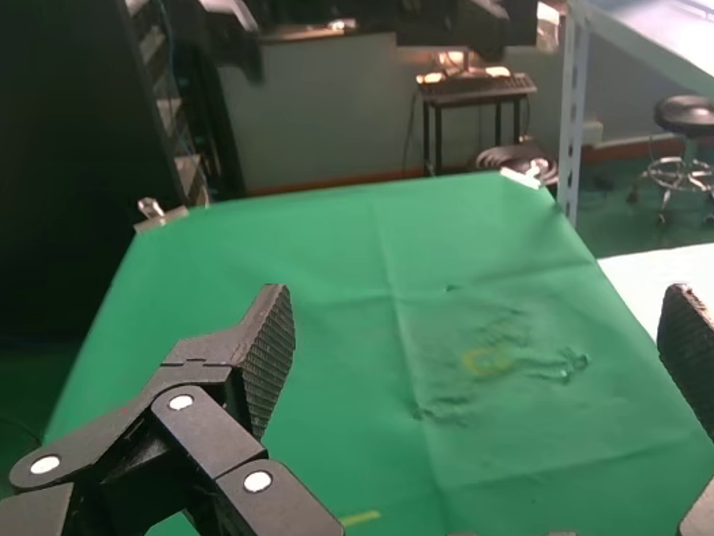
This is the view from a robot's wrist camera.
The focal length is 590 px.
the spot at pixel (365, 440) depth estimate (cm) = 51.1
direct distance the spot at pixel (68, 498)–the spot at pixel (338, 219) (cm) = 73.5
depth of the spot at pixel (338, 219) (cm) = 81.4
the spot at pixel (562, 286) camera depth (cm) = 64.3
